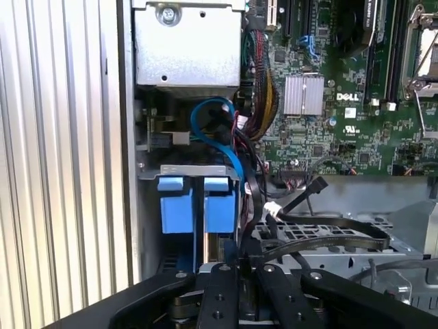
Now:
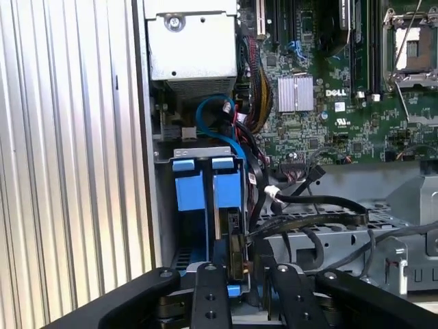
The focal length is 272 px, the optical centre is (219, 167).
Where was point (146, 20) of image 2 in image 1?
[133, 9]
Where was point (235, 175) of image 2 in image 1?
[230, 198]
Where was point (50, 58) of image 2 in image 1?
[30, 33]
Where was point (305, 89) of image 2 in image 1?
[314, 91]
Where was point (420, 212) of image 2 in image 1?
[426, 239]
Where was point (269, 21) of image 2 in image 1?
[281, 10]
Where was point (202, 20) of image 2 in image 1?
[202, 15]
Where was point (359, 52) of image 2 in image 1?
[379, 54]
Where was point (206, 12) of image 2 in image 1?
[207, 5]
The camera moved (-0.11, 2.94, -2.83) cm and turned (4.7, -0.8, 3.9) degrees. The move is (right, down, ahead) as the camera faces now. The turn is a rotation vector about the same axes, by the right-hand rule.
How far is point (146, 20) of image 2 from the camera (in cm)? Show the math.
In image 1: (133, 9)
Lens distortion: small
Corrected for the turn = (133, 9) rotated by (-4.7, 0.8, -3.9) degrees = (131, 44)
Disparity in y = 44 − 20 = 24 px
Pixels from centre = 44 − 167 = -123 px
Depth = (focal length × move down − pixels from centre × move ahead) / disparity = (272 × 2.94 − (-123) × (-2.83)) / 24 = (799.68 − 348.09) / 24 = 451.59 / 24 = 18.8 cm
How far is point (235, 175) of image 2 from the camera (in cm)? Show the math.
In image 1: (230, 198)
Lens distortion: small
Corrected for the turn = (230, 198) rotated by (-4.7, 0.8, -3.9) degrees = (237, 220)
Disparity in y = 220 − 175 = 45 px
Pixels from centre = 220 − 167 = 53 px
Depth = (focal length × move down − pixels from centre × move ahead) / disparity = (272 × 2.94 − 53 × (-2.83)) / 45 = (799.68 − (-149.99)) / 45 = 949.67 / 45 = 21.1 cm
